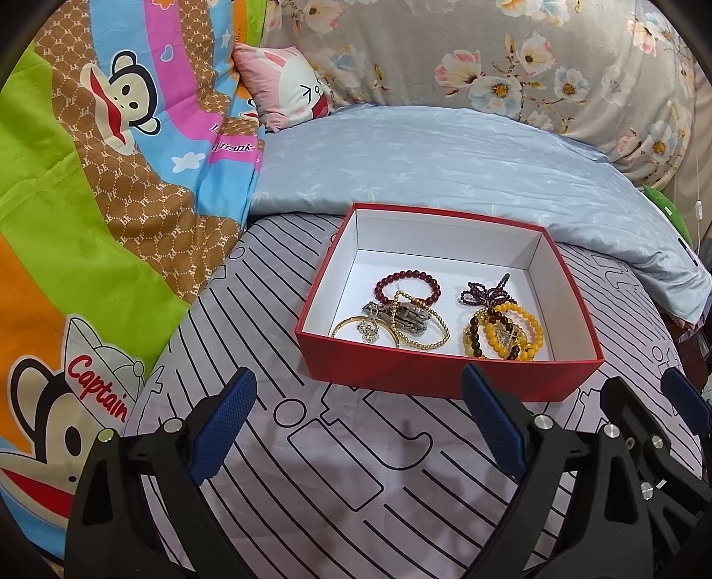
1. Need the farther of the red box at [445, 379] and the pink rabbit cushion at [289, 89] from the camera. Answer in JSON.
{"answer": "pink rabbit cushion"}
2. What distance separates point [129, 351] from the camera in cm? Answer in JSON.
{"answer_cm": 19.4}
3. How far back from the lens is point [206, 292] in cm? Answer in JSON.
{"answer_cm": 29.1}
4. Tell me the distance between the pale blue quilt at [445, 169] and the red box at [445, 379]. Report lengths in cm. Answer in JSON.
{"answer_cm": 40.3}
5. How far does the camera sit from the pale blue quilt at [445, 169] in cm? Answer in JSON.
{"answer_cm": 44.5}
6. how much behind point [338, 484] is point [466, 266]
Report lengths in cm. Answer in JSON.
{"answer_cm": 15.4}
